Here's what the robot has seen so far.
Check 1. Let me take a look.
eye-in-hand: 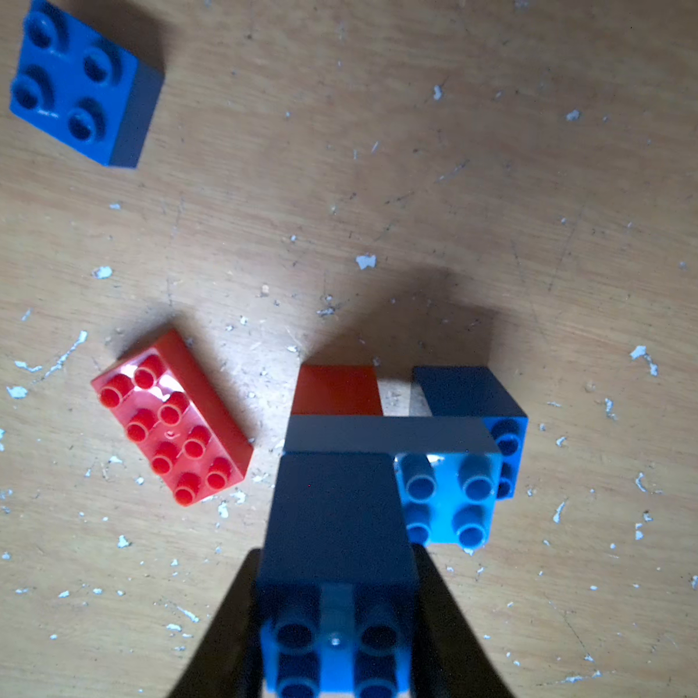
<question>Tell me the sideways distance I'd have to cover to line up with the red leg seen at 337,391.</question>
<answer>Right 0.5 cm.</answer>
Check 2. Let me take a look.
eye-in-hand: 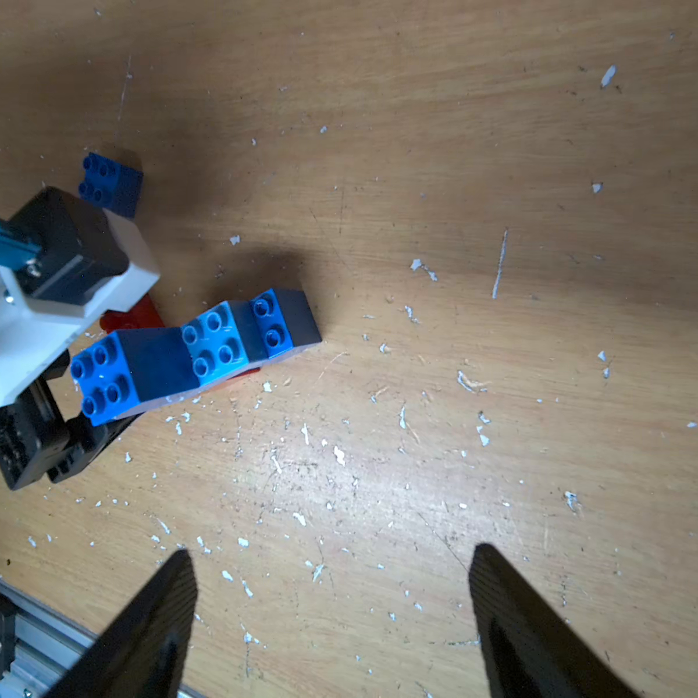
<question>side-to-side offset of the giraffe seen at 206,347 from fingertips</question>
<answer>Left 6.0 cm.</answer>
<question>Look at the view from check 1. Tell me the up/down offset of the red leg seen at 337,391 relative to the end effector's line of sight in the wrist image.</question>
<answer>Up 0.9 cm.</answer>
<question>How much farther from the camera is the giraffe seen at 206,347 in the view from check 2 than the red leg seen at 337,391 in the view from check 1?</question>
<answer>5.1 cm.</answer>
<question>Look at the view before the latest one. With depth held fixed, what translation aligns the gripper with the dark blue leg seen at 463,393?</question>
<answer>Right 5.1 cm, up 0.9 cm.</answer>
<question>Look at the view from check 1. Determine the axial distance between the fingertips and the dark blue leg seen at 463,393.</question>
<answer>5.9 cm.</answer>
